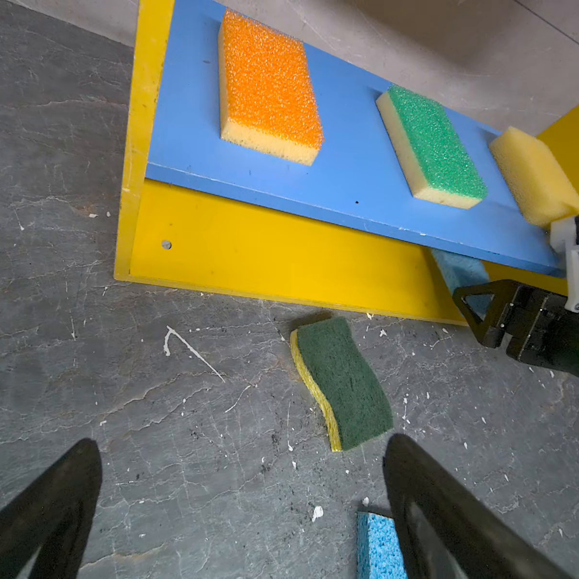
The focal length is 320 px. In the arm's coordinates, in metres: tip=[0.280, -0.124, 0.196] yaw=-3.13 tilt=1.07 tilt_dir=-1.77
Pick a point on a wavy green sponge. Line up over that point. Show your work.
Wavy green sponge: at (342, 384)
Going straight down, the gripper lands at: (152, 481)
Offset right in the image: about 0.164 m
Offset up in the image: about 0.076 m
Image right, in the arm's axes = (cos(yaw), sin(yaw)) = (cos(-3.13), sin(-3.13)) = (-1.000, -0.012)
Image up, in the arm's axes = (-sin(yaw), cos(yaw)) = (0.012, -1.000)
Move = offset right * image right + offset up * image up = 0.164 * (-1.000, -0.012) + 0.076 * (0.012, -1.000) = (-0.163, -0.078) m
New position = tip + move = (0.280, -0.124) + (-0.163, -0.078) = (0.117, -0.202) m
Distance to move = sqrt((-0.163)^2 + (-0.078)^2) = 0.181 m
Already lined up (within 0.02 m)? 0.181 >= 0.02, so no
